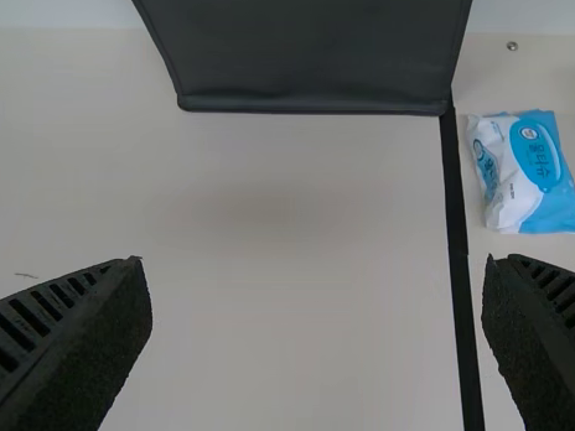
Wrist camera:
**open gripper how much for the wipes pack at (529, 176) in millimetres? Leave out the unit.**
84

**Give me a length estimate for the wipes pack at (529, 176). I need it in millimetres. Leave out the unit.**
123

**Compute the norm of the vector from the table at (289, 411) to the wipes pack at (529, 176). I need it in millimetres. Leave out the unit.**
297

